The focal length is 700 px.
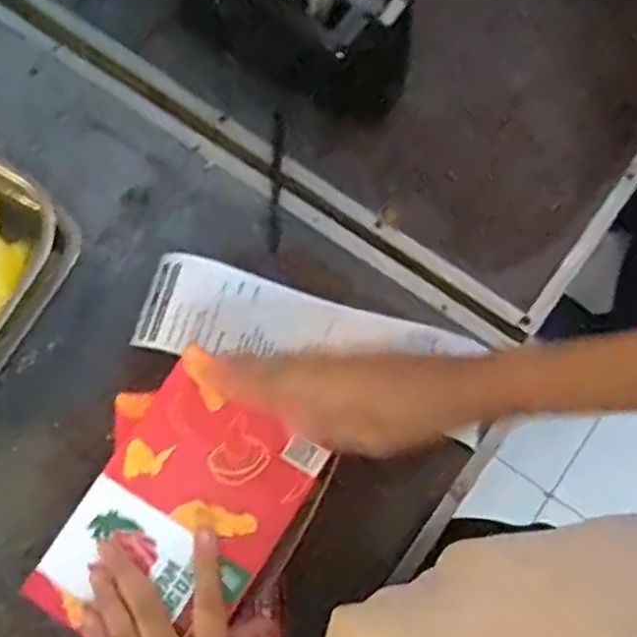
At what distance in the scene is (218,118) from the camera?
61.6 cm

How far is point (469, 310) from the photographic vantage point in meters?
0.573

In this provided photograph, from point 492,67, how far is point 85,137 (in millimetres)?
349

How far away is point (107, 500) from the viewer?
0.397m

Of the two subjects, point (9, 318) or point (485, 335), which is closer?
point (9, 318)

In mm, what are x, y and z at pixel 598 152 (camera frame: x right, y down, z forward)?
(246, -144, 658)

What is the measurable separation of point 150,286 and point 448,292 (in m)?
0.237

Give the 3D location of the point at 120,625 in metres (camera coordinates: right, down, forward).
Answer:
(-0.109, 0.168, 0.365)

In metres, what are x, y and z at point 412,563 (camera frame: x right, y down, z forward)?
(0.069, 0.181, 0.506)

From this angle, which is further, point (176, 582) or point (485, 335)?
point (485, 335)

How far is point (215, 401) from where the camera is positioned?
1.362 feet

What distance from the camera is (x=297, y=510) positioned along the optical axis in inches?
15.77

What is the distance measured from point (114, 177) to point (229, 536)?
332 millimetres

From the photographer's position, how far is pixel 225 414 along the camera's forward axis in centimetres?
41.3

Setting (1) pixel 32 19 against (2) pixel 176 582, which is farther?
(1) pixel 32 19

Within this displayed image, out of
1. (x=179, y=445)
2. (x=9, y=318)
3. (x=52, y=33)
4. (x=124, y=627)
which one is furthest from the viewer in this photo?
(x=52, y=33)

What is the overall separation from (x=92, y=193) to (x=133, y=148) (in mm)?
50

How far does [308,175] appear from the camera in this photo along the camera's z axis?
605mm

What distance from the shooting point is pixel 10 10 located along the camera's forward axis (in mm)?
636

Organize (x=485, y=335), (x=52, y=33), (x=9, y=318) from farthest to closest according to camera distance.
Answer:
(x=52, y=33) → (x=485, y=335) → (x=9, y=318)

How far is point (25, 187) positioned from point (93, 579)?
295 millimetres

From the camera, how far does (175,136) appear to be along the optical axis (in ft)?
1.983

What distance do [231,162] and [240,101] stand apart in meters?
0.063
